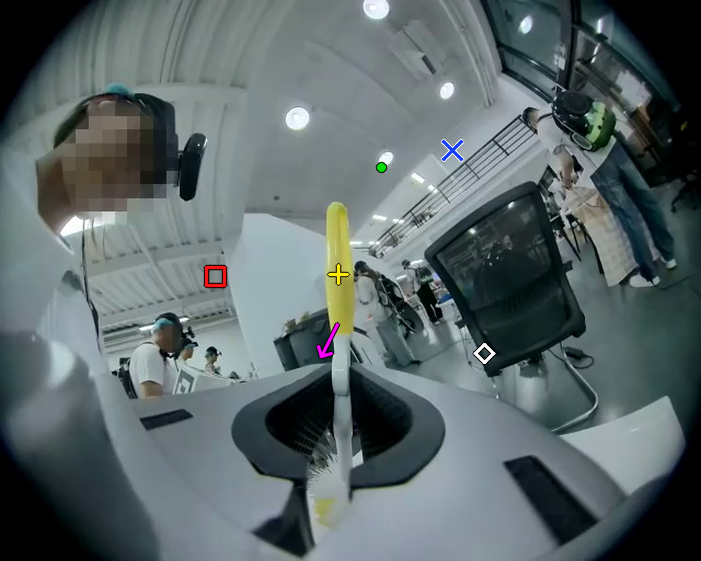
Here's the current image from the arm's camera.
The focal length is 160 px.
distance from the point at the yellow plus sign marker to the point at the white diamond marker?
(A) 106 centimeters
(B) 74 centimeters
B
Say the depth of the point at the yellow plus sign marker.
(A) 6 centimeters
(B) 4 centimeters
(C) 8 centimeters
C
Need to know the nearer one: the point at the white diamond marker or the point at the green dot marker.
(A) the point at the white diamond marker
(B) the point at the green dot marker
A
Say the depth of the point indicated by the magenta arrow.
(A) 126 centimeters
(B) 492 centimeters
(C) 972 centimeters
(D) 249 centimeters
A
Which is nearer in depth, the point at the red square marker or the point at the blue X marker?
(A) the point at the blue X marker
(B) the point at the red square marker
B
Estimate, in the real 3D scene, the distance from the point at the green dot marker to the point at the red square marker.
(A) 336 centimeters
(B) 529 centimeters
B
